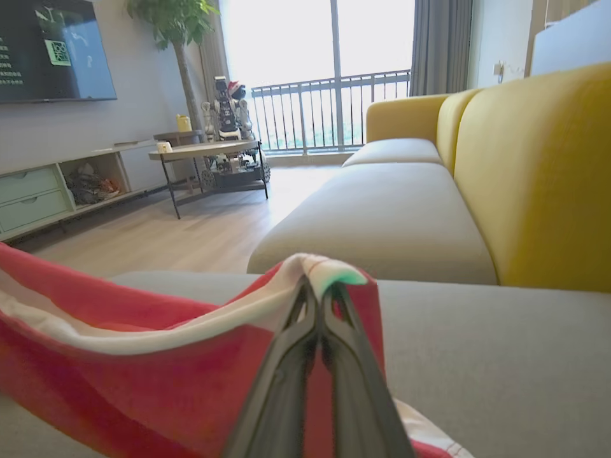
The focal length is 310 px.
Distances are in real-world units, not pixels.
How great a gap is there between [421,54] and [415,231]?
3.35 meters

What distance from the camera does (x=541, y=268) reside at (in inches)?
21.55

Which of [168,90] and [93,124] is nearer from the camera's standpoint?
[93,124]

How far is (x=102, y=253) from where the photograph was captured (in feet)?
6.07

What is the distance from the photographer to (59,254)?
1.89 meters

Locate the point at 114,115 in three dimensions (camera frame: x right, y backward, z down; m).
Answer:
(-1.689, -2.892, -1.005)

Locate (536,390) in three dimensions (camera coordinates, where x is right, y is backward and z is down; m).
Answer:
(0.213, -0.265, 0.148)

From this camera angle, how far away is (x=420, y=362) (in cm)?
31.0

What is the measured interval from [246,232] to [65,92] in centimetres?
182.4

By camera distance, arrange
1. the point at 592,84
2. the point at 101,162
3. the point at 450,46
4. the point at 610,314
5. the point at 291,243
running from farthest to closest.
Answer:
the point at 450,46 → the point at 101,162 → the point at 291,243 → the point at 592,84 → the point at 610,314

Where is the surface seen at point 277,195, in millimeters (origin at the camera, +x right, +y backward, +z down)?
(-236, -2753, -284)

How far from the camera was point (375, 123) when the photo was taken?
2.89 metres

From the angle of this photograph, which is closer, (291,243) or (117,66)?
(291,243)

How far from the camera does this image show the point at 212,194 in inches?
114.46

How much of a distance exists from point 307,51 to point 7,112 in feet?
9.94

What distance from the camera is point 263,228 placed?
6.574 feet

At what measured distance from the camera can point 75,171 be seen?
8.194ft

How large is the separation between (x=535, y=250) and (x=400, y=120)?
8.093 ft

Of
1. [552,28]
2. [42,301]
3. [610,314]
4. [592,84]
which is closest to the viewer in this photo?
[42,301]

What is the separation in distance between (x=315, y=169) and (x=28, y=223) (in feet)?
8.93

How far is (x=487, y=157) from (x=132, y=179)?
2.61 meters

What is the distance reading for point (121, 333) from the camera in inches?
6.28
